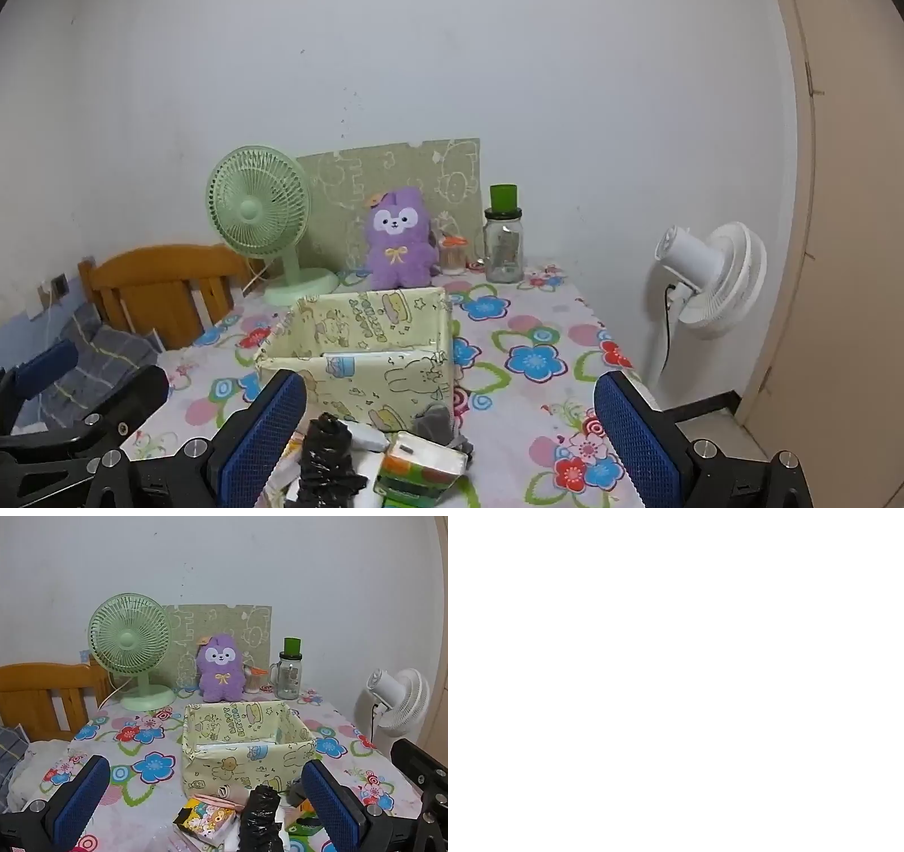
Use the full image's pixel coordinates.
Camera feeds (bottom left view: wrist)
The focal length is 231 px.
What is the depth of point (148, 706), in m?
0.66
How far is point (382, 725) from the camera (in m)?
0.71
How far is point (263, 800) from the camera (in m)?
0.24
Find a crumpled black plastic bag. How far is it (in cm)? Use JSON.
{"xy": [258, 831], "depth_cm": 22.8}
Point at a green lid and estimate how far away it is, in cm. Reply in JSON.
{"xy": [293, 646], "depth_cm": 65.2}
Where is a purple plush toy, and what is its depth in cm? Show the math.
Pixel: (221, 669)
Edge pixels: (198, 671), (243, 666)
Size in pixels = sqrt((243 - 198)^2 + (671 - 666)^2) = 45 px
True size ≈ 14.0 cm
Depth = focal length * true size / size in pixels = 231 * 14.0 / 45 = 71.9 cm
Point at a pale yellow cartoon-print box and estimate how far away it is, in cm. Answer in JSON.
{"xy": [247, 748], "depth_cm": 30.0}
